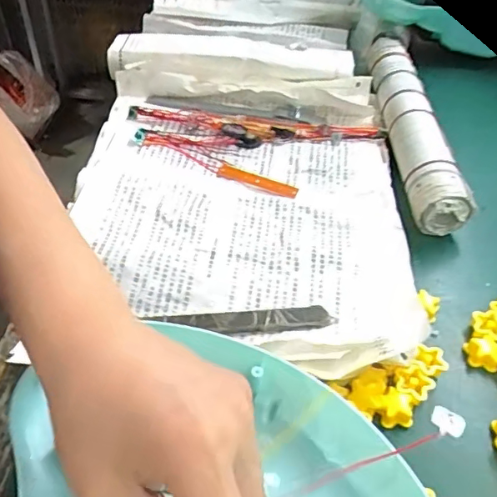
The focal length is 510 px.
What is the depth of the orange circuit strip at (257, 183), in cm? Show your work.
Edge pixels: (217, 168), (297, 194)
Real size ≈ 7.9 cm
Size in pixels = √((297 − 217)² + (194 − 168)²) = 84 px
Depth = focal length × real size / size in pixels = 510 × 7.9 / 84 = 48.0 cm
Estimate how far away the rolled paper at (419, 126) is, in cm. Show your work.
Edge pixels: (385, 36), (450, 234)
Real size ≈ 22.4 cm
Size in pixels = √((450 − 385)² + (234 − 36)²) = 208 px
Depth = focal length × real size / size in pixels = 510 × 22.4 / 208 = 54.9 cm
